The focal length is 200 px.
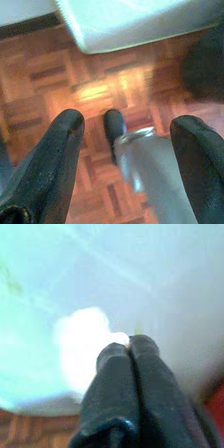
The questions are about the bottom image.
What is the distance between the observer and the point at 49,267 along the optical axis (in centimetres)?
23.4

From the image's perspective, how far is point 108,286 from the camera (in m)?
0.271

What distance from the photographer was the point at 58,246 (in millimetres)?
213

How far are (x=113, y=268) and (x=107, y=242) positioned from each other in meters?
0.037

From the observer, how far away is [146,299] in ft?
0.995

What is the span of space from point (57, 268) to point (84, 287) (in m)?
0.043

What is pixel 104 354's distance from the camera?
0.083m

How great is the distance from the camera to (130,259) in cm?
24.1

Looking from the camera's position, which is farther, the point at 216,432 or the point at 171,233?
the point at 171,233

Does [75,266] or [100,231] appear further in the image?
[75,266]

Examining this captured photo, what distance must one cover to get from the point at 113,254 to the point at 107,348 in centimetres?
17.5

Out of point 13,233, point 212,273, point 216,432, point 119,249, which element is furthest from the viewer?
point 212,273

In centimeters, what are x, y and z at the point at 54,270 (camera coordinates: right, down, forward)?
(-7.0, -8.0, 23.8)

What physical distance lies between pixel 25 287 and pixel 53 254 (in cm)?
6.4

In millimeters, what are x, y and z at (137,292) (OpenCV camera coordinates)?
(39, -65, 289)

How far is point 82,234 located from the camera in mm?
205

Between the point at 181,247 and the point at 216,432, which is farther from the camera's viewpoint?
the point at 181,247

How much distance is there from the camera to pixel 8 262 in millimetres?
221

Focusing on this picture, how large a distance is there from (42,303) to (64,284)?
0.045 m

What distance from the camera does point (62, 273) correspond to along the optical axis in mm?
244

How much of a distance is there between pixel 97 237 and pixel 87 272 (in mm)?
48

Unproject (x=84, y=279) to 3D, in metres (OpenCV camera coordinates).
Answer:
(-0.036, -0.075, 0.256)

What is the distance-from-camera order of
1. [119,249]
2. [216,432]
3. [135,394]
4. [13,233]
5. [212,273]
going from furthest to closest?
[212,273]
[119,249]
[13,233]
[216,432]
[135,394]
